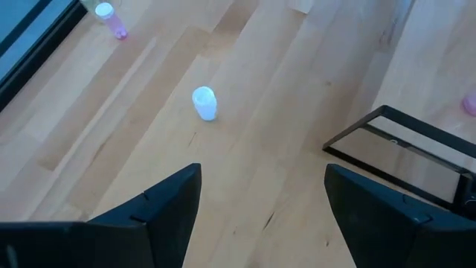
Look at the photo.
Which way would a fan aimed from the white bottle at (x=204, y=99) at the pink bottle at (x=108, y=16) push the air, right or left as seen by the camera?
Left

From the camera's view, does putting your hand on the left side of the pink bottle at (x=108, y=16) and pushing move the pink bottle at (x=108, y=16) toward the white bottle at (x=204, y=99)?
Yes

